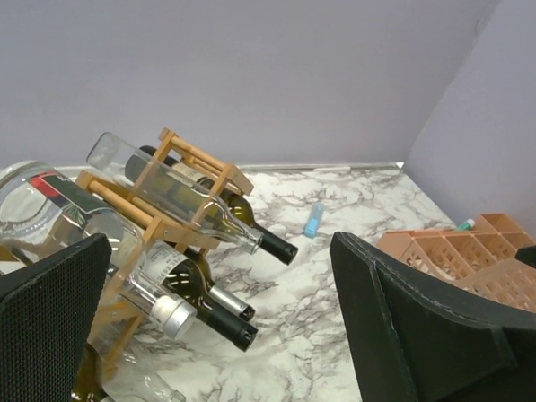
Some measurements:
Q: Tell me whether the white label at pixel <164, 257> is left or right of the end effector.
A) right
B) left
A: B)
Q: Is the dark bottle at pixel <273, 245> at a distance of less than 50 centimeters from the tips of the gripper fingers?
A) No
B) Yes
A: B)
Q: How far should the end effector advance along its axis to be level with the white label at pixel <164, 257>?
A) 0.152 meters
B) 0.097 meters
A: A)
